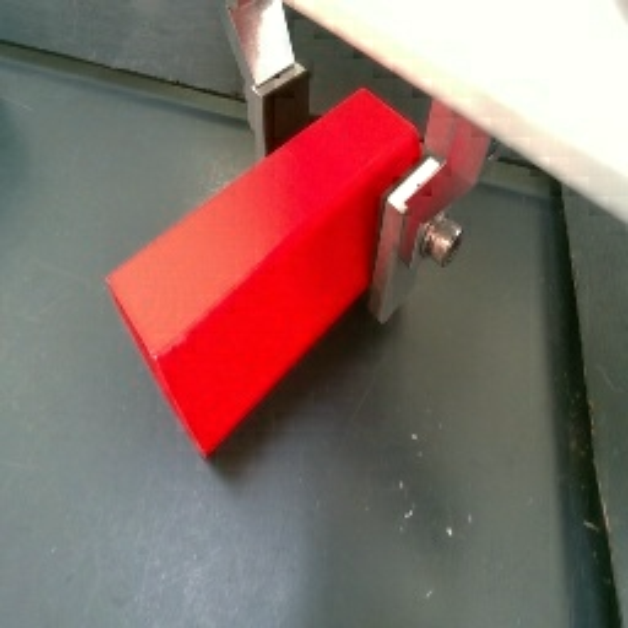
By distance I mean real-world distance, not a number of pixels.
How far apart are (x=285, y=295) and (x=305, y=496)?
0.048 meters

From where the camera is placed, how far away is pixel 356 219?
0.125m

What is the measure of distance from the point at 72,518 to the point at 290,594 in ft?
0.225

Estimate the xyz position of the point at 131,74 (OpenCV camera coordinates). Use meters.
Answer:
(-0.097, -0.101, 0.211)

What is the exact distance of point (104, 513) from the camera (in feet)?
0.383

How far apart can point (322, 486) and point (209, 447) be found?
36 mm

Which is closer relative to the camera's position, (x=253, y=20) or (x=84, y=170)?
(x=253, y=20)

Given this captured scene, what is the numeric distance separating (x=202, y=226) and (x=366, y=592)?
0.092m

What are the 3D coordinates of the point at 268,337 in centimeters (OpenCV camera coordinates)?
(-1.1, 0.5, 11.5)

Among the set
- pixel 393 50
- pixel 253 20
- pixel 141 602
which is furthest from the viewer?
pixel 253 20

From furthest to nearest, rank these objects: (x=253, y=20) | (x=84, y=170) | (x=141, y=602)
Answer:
(x=84, y=170) → (x=253, y=20) → (x=141, y=602)

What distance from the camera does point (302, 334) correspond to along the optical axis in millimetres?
124

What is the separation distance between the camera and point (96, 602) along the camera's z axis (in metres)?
0.107

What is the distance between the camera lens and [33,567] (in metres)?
0.110

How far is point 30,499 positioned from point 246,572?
0.230ft

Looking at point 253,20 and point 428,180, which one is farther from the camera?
point 253,20

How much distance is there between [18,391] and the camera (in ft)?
0.439

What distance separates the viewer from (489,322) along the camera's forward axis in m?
0.150

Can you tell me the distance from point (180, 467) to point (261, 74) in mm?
106

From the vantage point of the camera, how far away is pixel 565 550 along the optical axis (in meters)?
0.115

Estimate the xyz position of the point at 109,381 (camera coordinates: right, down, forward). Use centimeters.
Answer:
(-7.0, 1.7, 13.6)

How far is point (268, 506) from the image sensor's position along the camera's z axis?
0.119 m

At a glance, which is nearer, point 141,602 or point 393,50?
point 393,50
